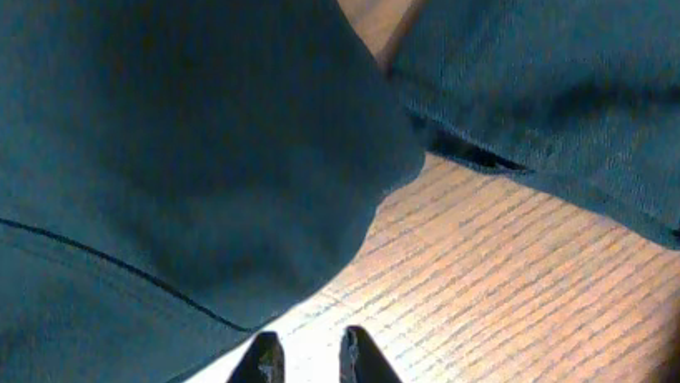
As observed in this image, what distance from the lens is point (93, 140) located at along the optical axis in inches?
5.34

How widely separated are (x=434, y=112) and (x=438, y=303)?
0.179 ft

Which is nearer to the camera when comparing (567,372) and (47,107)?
(47,107)

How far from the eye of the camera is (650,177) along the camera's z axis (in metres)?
0.150

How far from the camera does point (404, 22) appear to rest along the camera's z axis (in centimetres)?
14.6

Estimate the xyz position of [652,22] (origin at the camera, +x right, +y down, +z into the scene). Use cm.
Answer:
(8.2, -4.5, 14.5)

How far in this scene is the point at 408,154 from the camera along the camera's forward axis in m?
0.147

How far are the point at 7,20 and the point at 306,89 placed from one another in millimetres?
77

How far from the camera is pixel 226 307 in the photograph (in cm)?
14.5

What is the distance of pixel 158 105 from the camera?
0.452ft

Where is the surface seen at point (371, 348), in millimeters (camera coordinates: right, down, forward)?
(5, 24, 85)

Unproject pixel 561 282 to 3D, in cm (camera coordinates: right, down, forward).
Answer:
(6.4, 2.6, 16.2)

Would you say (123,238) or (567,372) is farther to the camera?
(567,372)

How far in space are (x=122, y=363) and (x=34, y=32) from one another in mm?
89

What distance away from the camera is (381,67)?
0.481 ft

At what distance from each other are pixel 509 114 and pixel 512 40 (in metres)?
0.019

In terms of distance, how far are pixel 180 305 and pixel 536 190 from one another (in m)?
0.104

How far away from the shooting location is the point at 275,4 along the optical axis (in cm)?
14.0

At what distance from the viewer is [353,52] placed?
0.469ft

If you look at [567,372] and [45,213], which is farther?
[567,372]

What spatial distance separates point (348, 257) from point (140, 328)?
0.059m
